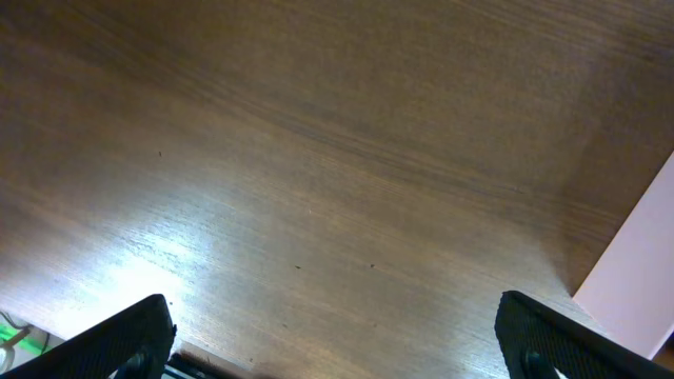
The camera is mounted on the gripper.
Taking depth into account, point x=630, y=42 and point x=435, y=168 are 199 mm apart.
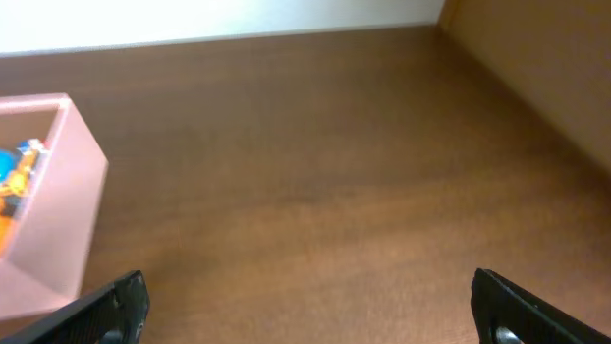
Taking depth into account, point x=568, y=291 and point x=5, y=186 are 567 mm apart.
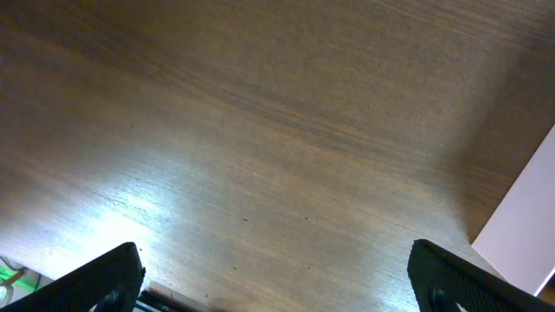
Taking depth into account, point x=212, y=172 and point x=410, y=220 are 267 mm apart.
